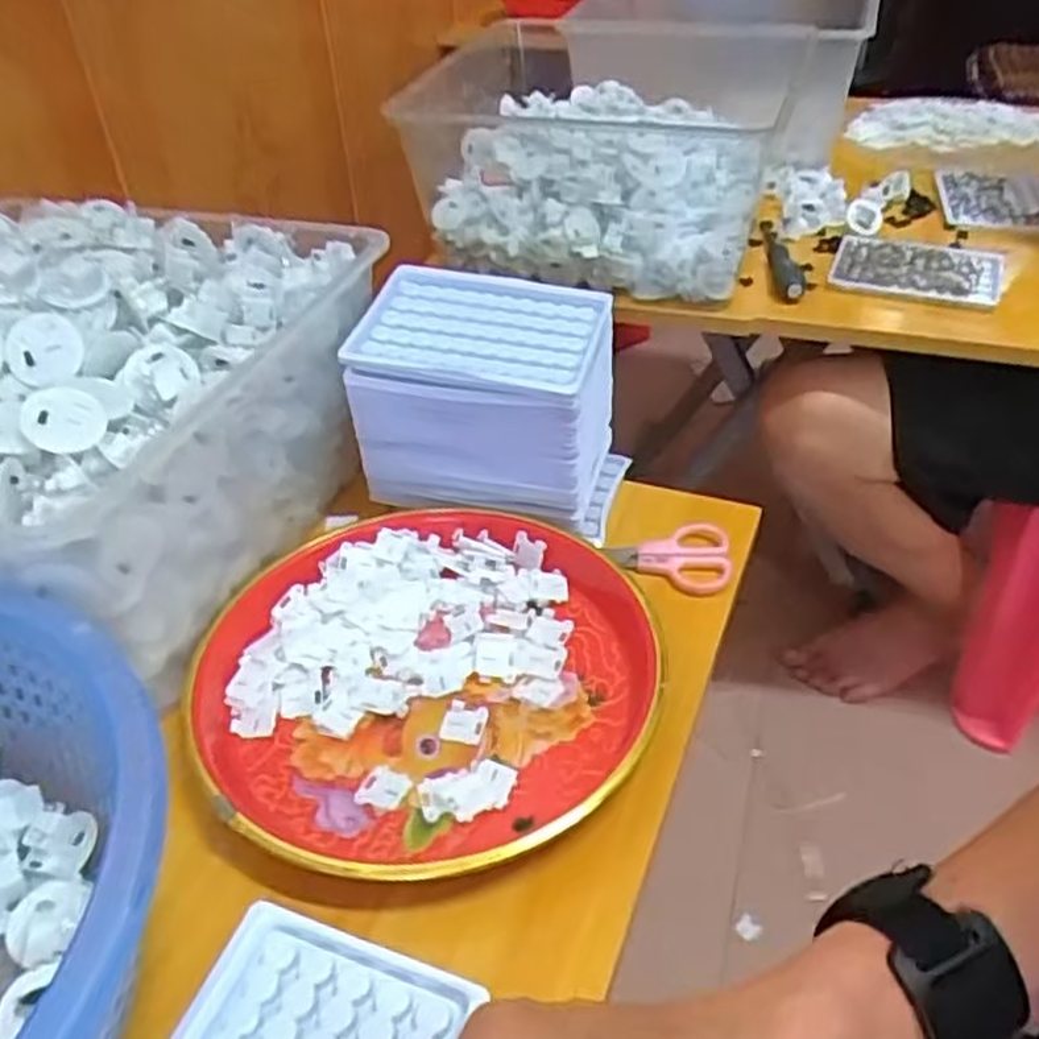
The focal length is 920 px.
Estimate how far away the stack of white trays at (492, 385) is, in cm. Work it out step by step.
Endpoints: (398, 268), (599, 540)
Physical span ≈ 19.8 cm
Span in the image = √((599 - 398)² + (540 - 268)²) = 338 px
Distance = focal length · physical span / span in the image = 920 · 19.8 / 338 = 53.9 cm
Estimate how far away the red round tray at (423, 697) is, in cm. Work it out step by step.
Endpoints: (188, 694), (659, 694)
Physical span ≈ 22.9 cm
Span in the image = 659 - 188 = 471 px
Distance = focal length · physical span / span in the image = 920 · 22.9 / 471 = 44.7 cm
